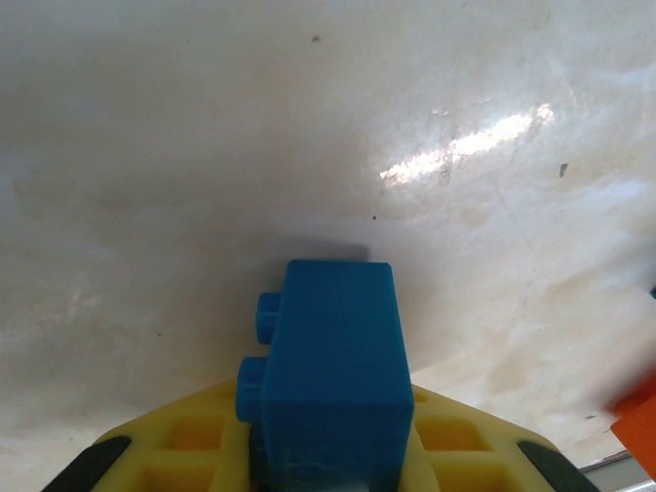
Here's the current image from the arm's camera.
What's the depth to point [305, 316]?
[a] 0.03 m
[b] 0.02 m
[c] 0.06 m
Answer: [c] 0.06 m
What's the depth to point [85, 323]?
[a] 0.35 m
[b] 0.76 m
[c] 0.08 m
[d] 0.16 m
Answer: [c] 0.08 m
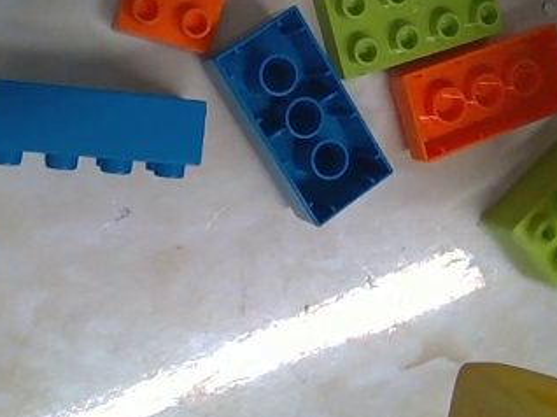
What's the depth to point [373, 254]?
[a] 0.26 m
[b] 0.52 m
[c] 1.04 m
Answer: [a] 0.26 m
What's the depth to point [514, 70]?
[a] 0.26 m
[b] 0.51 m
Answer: [a] 0.26 m
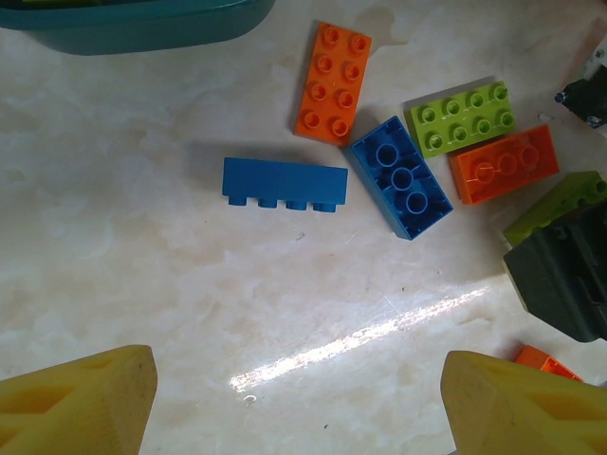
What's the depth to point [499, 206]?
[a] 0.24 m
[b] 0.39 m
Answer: [a] 0.24 m
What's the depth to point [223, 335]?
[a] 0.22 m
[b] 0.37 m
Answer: [a] 0.22 m
